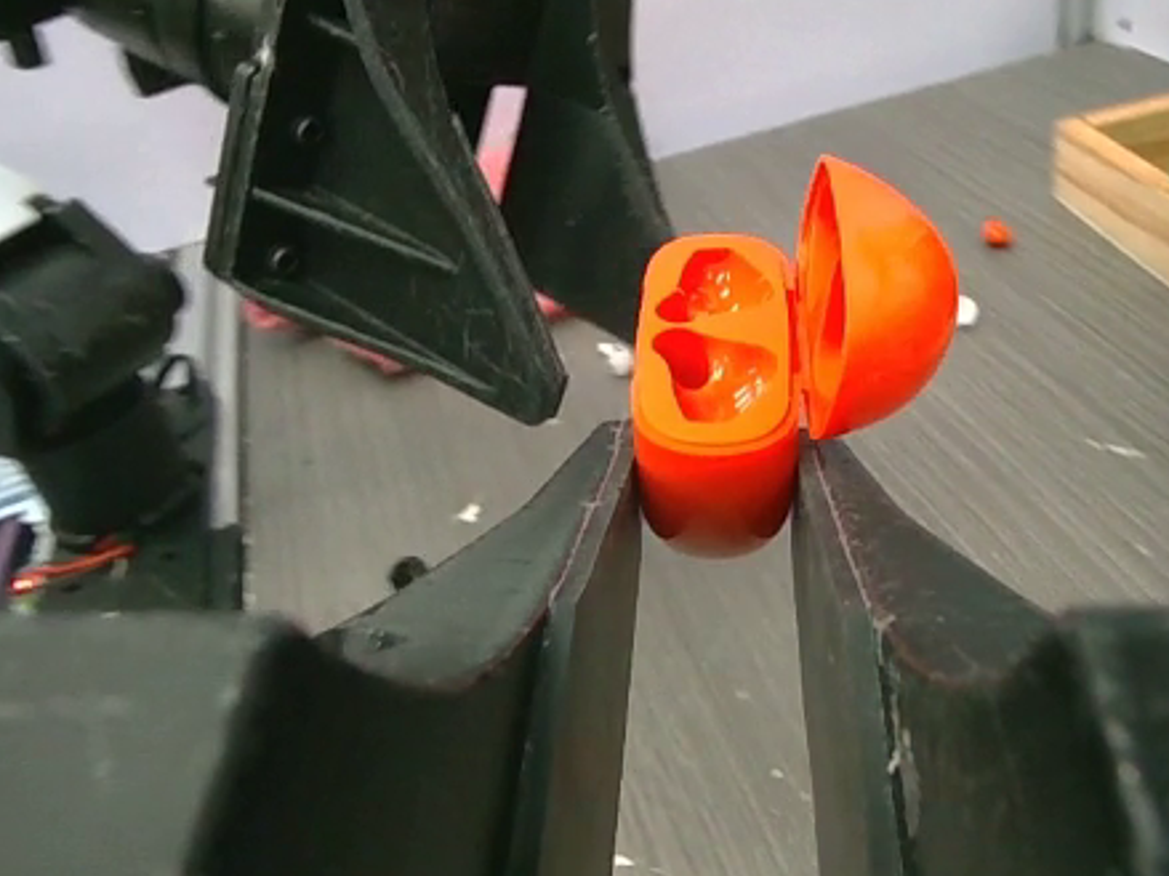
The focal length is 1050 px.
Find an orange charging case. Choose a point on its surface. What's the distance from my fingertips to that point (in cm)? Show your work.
Where the fingertips would meet: at (716, 448), depth ≈ 14.9 cm
Orange charging case: at (754, 339), depth ≈ 13.4 cm
Ahead = object depth − fingertip depth = 13.4 − 14.9 = -1.5 cm
Right of the fingertips ≈ 0.5 cm
Down from the fingertips ≈ -1.6 cm
Straight-line distance = √(ahead² + right² + down²) = √((-1.5)² + 0.5² + (-1.6)²) = 2.2 cm
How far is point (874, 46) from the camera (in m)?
0.876
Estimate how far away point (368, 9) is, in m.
0.205
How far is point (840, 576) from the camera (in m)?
0.090
